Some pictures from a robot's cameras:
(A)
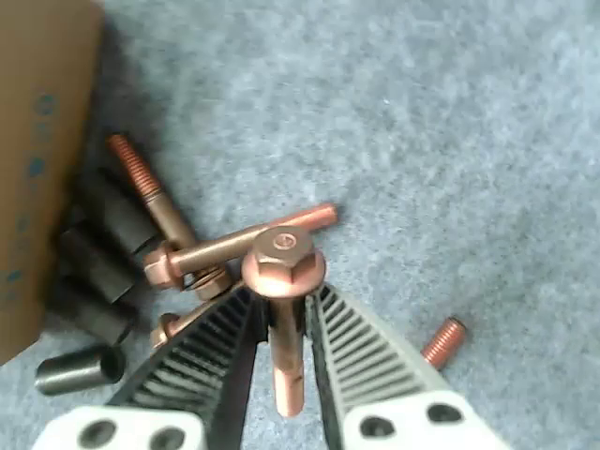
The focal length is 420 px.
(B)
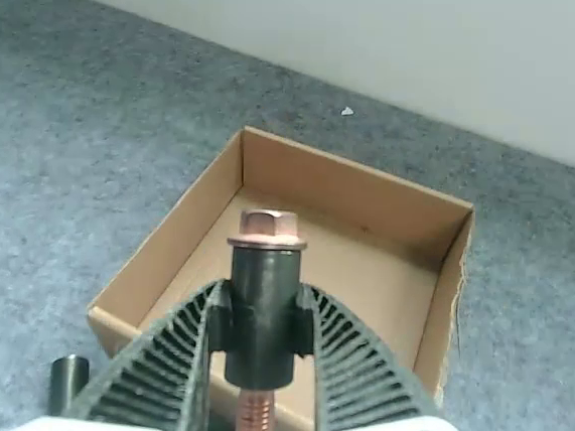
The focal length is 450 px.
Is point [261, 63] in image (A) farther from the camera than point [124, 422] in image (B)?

yes

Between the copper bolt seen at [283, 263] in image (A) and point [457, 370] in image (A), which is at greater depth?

point [457, 370] in image (A)

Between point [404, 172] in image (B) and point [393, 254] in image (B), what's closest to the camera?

point [393, 254] in image (B)

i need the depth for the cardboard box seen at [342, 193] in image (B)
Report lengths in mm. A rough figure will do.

approx. 296mm

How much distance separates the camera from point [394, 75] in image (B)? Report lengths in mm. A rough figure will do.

approx. 388mm

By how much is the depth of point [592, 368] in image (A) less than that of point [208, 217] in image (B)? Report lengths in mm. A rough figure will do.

123mm

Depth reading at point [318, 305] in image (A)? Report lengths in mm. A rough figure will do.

approx. 112mm

